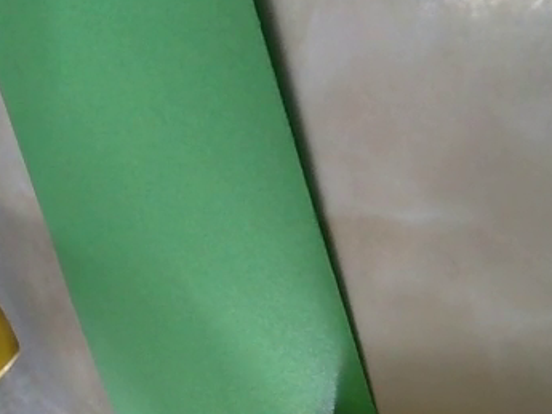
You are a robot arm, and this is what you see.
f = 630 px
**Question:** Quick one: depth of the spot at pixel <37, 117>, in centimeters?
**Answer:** approx. 14.0 centimeters

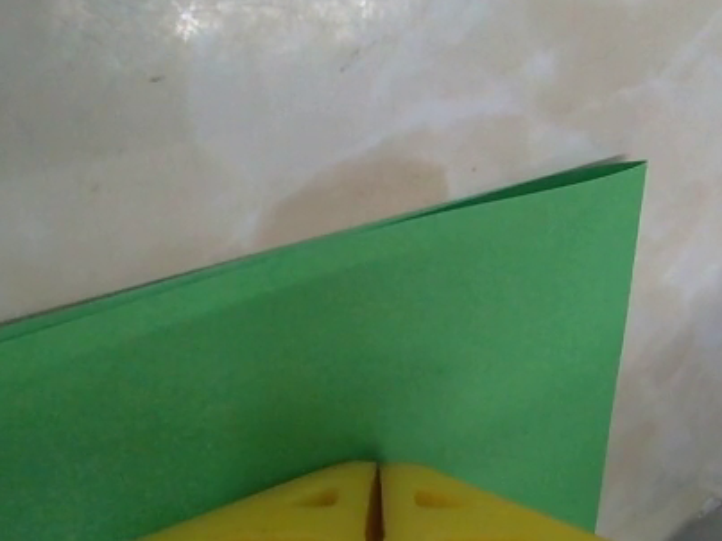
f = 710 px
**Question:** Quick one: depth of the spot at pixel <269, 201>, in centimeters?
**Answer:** approx. 7.1 centimeters

